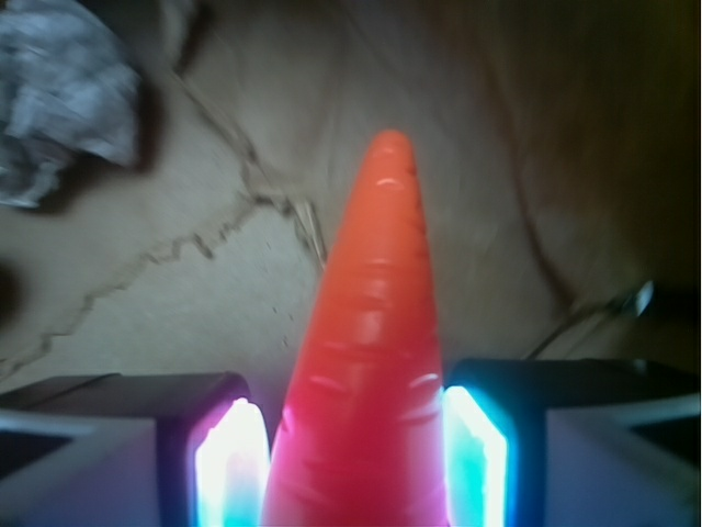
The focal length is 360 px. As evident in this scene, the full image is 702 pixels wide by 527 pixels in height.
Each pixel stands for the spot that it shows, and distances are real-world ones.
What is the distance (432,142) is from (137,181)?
0.096 m

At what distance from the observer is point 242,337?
106 mm

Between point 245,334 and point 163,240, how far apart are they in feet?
0.125

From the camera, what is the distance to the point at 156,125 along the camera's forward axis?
4.59 inches

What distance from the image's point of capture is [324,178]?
11.4 cm

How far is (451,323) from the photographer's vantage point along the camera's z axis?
0.356ft

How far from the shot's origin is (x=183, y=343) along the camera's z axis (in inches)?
4.11

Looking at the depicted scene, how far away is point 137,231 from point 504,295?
0.379 ft

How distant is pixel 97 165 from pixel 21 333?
5.7 cm

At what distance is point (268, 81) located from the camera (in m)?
0.112

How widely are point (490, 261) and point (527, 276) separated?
0.041 feet

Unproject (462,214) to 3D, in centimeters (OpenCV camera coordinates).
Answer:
(4.2, -1.7, 11.6)

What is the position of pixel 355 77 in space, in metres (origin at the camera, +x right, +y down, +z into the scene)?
(0.007, -0.062, 0.116)

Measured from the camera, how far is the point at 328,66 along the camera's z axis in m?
0.115

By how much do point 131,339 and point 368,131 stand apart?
98mm

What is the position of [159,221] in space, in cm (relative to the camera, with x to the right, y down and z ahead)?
(-5.4, -1.5, 11.1)

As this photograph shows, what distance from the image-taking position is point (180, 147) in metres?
0.115

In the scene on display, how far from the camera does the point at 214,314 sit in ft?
0.350
